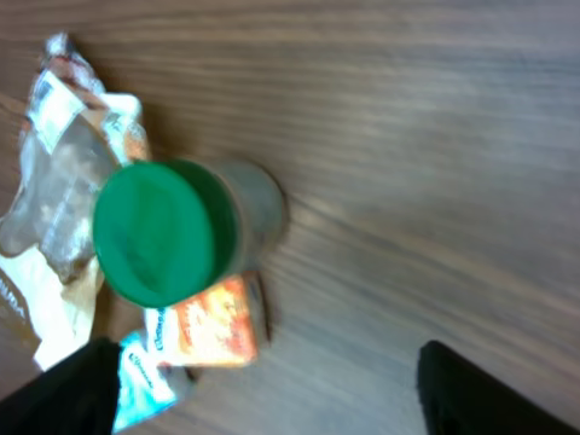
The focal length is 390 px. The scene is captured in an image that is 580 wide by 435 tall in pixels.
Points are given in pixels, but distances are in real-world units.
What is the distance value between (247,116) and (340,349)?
14.9cm

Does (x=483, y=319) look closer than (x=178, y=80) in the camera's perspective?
Yes

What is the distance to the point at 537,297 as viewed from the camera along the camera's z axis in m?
0.192

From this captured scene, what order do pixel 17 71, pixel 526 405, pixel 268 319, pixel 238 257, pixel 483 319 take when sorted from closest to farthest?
pixel 526 405 → pixel 238 257 → pixel 483 319 → pixel 268 319 → pixel 17 71

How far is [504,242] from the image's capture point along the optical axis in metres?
0.194

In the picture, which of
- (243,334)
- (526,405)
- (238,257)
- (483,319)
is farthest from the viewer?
(243,334)

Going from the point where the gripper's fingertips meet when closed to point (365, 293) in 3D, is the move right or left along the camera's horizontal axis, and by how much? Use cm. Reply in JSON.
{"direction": "right", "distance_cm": 4.5}

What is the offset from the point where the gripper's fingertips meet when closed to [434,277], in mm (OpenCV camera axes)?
(79, -3, 113)

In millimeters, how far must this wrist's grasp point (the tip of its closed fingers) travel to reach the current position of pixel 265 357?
167

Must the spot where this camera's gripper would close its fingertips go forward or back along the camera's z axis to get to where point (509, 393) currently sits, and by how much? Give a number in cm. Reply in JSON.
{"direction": "back", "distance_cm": 2.7}

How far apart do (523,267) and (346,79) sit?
0.130 m

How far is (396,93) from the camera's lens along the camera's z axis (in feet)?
0.666

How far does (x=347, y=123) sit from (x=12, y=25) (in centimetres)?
27.9

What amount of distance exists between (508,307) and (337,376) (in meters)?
0.102

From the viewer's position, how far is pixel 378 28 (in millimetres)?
202

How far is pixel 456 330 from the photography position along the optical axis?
0.681ft

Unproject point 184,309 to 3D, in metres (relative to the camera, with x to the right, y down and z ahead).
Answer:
(-0.064, 0.056, 0.235)

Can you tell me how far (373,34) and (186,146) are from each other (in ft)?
0.428

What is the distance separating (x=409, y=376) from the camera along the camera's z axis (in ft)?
0.721

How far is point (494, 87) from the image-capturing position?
18.7cm

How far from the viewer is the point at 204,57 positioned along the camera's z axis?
239mm

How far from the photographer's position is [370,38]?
0.204 metres

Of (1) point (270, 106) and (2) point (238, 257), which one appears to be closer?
(2) point (238, 257)

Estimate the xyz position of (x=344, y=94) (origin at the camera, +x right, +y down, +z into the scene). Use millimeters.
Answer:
(30, -66, 212)

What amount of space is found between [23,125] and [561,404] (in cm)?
37.7

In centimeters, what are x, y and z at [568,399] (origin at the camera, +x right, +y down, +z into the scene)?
(13.5, 8.8, 19.3)

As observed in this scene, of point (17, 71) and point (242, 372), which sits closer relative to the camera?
point (242, 372)
